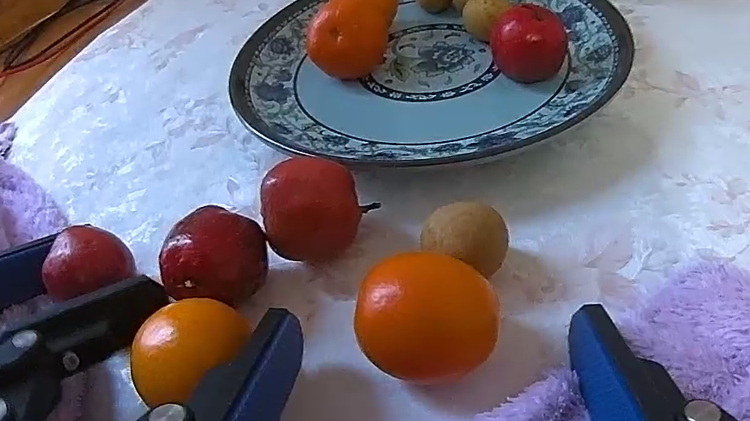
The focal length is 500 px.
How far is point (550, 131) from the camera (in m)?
0.153
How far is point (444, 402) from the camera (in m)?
0.115
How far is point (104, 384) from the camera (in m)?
0.124
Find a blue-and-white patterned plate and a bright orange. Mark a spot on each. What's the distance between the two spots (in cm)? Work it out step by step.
Blue-and-white patterned plate: at (438, 105), depth ≈ 19.4 cm
Bright orange: at (348, 35), depth ≈ 19.4 cm
Difference across the image ≈ 4.7 cm
Depth difference = 19.4 - 19.4 = 0.0 cm
Straight-line distance = √(difference across the image² + depth difference²) = √(4.7² + 0.0²) = 4.7 cm
